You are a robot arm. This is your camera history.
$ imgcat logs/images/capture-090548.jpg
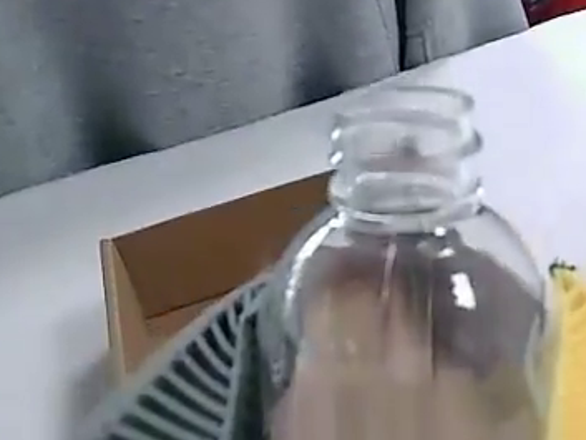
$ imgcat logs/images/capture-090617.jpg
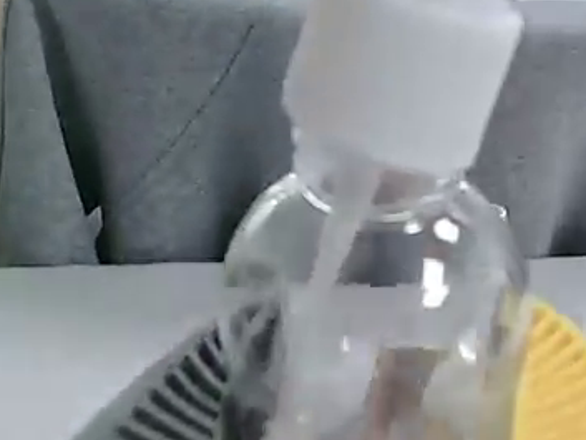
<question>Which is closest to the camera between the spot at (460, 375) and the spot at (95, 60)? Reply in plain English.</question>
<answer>It looks like the spot at (460, 375) is nearer.</answer>
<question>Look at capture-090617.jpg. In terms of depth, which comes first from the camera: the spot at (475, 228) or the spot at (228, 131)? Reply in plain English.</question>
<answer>Pretty sure it's the spot at (475, 228).</answer>
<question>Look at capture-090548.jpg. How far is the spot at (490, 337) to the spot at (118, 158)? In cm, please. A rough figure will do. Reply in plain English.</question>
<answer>Close to 41 centimeters.</answer>
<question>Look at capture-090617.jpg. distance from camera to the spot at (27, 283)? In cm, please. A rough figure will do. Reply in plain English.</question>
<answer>Estimated at 48 centimeters.</answer>
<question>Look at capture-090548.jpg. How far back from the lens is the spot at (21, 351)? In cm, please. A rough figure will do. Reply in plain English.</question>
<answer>37 centimeters.</answer>
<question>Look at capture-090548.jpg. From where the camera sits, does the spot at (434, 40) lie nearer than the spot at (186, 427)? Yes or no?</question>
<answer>no</answer>
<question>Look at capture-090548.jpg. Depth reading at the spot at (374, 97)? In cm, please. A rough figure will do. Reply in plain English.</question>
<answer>The spot at (374, 97) sits about 49 centimeters away.</answer>
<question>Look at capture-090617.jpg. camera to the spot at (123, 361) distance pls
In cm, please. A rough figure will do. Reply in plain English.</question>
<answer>Somewhere near 43 centimeters.</answer>
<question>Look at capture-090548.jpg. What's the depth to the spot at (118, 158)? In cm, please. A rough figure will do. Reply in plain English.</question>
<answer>It's about 48 centimeters away.</answer>
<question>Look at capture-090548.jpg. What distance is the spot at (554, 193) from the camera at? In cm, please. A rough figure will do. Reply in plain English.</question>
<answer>Roughly 39 centimeters.</answer>
